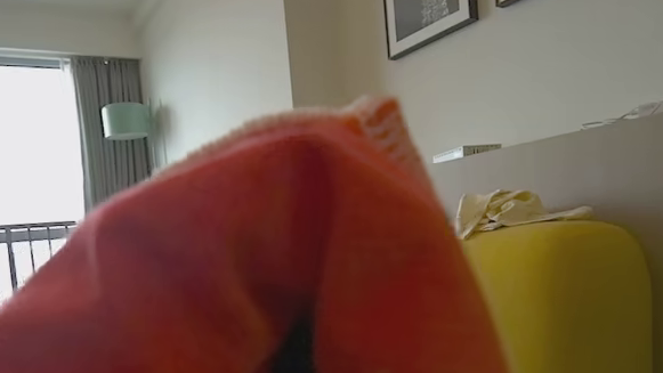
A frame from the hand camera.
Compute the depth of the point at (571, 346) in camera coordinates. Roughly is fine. 105 cm
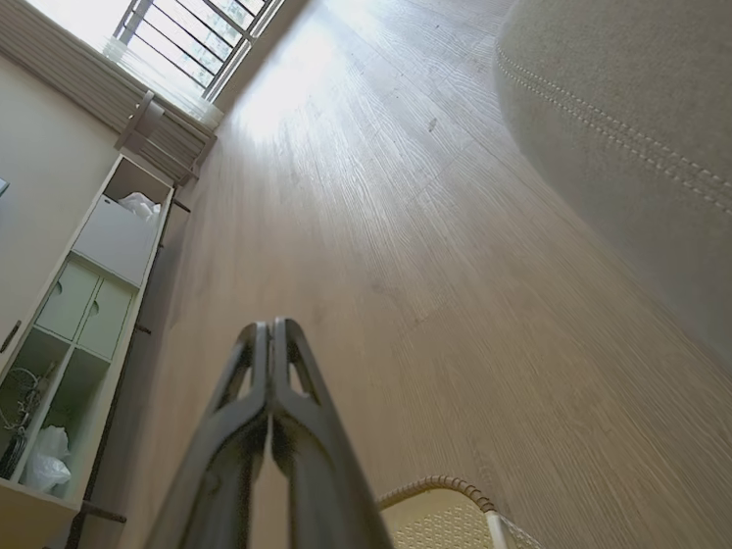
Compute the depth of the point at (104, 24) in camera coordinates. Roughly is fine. 312 cm
